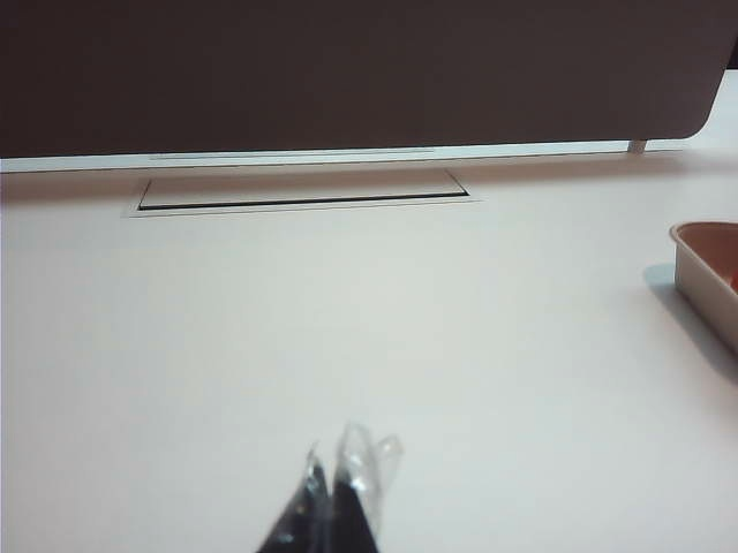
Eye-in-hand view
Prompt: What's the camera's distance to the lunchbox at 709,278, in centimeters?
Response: 38.6cm

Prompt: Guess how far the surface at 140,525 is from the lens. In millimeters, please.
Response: 251mm

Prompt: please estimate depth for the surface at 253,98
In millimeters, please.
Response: 642mm

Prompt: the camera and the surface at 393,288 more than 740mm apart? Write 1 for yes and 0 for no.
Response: 0

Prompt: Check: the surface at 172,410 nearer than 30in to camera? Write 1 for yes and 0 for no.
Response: 1

